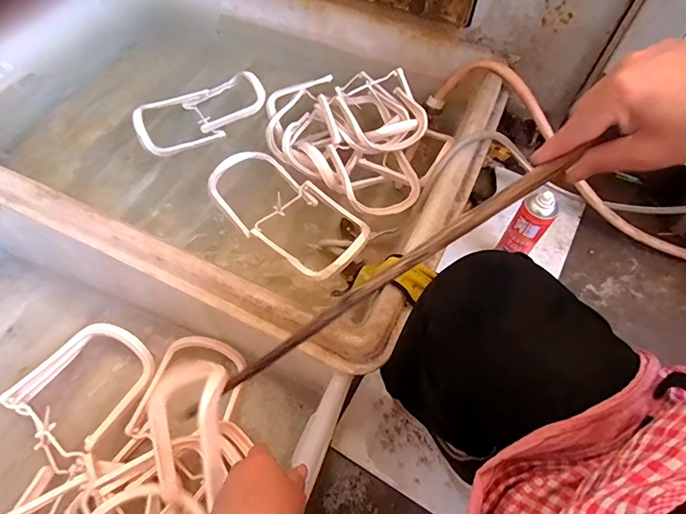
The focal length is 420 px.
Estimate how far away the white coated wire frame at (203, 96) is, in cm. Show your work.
Opposite edges: (136, 135), (265, 92)
Actual size ≈ 31.0 cm
Size in the image = √((265 - 136)² + (135 - 92)²) = 136 px
Depth = focal length × actual size / size in the image = 420 × 31.0 / 136 = 95.7 cm
